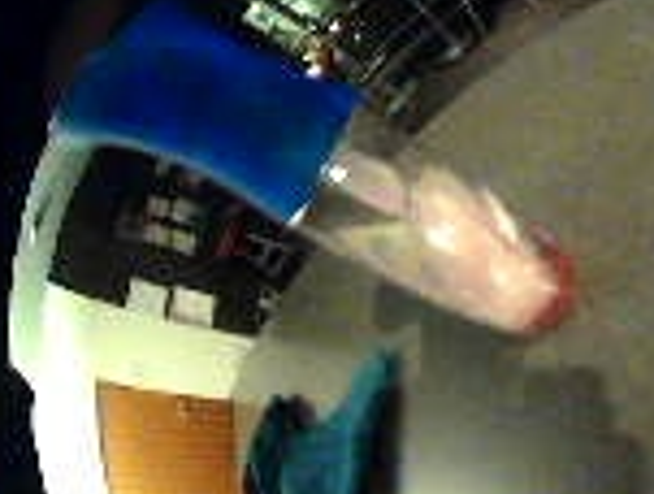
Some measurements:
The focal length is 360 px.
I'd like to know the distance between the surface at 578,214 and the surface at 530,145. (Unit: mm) Approx. 88 mm.
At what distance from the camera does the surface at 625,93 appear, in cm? Approx. 17.9 cm.
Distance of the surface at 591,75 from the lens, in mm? Approx. 214 mm.
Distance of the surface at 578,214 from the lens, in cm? Approx. 18.6 cm.
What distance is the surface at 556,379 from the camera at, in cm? Approx. 16.5 cm.
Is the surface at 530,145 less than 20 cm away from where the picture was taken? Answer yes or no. No.
